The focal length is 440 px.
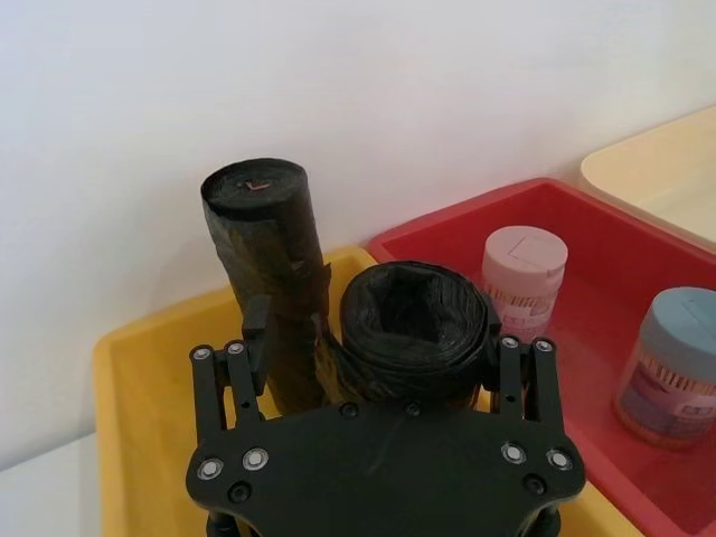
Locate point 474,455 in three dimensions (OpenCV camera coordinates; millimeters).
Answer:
(28, 48, 108)

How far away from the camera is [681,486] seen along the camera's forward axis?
0.222 meters

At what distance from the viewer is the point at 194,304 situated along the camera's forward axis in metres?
0.274

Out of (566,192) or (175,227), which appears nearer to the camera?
(175,227)

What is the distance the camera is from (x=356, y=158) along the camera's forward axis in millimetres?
305

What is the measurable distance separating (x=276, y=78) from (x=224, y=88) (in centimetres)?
3.1

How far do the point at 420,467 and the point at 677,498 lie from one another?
19.4 cm

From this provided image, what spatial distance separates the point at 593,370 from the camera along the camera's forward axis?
286 millimetres

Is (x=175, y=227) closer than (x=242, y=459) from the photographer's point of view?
No

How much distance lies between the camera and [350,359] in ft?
0.431

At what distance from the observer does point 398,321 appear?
0.485 ft

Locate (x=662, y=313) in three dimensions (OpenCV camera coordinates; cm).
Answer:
(14.8, 2.5, 21.3)

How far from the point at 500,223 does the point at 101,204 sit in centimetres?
27.8

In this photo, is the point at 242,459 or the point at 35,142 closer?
the point at 242,459

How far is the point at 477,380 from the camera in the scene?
0.468 ft

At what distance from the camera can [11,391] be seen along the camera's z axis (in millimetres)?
255

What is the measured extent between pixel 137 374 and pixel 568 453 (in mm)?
240

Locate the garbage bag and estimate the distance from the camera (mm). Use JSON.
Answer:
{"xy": [421, 318], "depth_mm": 146}
